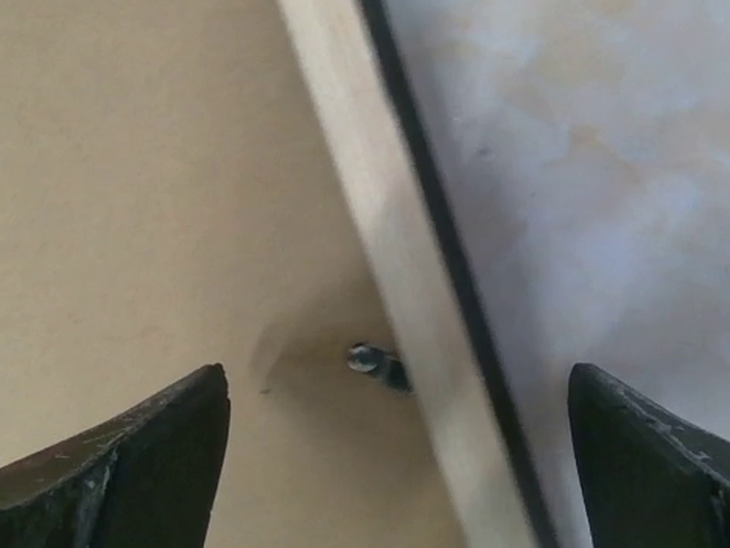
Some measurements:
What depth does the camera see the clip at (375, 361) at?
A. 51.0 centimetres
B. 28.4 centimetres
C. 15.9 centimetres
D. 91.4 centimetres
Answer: C
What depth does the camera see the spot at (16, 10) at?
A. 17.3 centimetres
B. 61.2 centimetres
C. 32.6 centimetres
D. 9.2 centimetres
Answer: A
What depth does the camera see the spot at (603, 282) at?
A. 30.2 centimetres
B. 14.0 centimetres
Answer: B
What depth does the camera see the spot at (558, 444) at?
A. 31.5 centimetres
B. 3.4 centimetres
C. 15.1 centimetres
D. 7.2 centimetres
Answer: C
